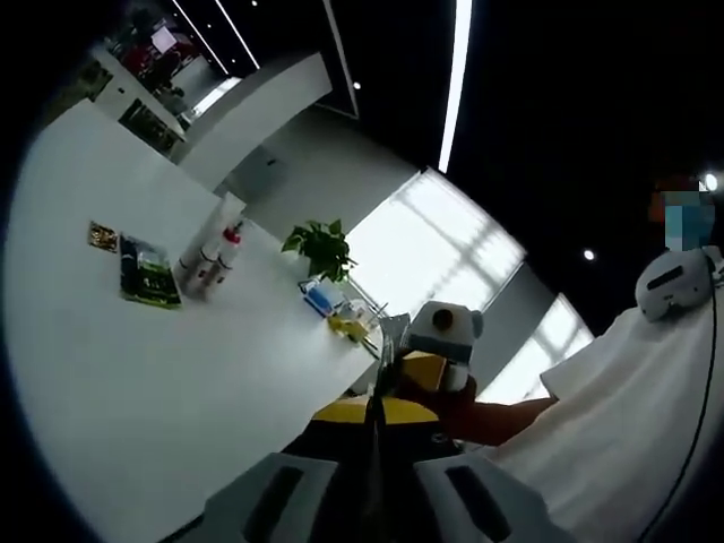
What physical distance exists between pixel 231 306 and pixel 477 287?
2.607 meters

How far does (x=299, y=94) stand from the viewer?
2.076m

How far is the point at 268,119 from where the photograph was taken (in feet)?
6.888

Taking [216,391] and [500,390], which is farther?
[500,390]

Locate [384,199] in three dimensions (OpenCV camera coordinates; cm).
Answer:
(14.0, -105.9, 277.9)

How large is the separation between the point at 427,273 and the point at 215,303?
7.984ft

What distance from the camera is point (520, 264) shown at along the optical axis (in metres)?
2.539

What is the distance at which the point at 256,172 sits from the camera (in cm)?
288.8

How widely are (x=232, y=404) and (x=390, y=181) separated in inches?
117.71

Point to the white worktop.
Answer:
[147,396]

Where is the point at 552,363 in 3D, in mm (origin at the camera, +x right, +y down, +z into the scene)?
(2312, 988, 2311)

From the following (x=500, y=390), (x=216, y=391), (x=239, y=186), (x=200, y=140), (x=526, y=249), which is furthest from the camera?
(x=239, y=186)

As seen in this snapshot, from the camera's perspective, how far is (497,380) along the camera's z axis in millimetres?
2358

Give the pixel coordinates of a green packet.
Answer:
(147, 273)

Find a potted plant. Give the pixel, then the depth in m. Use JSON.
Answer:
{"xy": [321, 249], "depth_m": 1.204}

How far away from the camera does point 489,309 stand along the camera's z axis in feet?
8.204

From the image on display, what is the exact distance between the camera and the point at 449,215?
272.2 centimetres

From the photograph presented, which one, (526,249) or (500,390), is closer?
(500,390)

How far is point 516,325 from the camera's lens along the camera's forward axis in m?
2.440

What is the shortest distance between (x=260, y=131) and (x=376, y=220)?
1824 mm
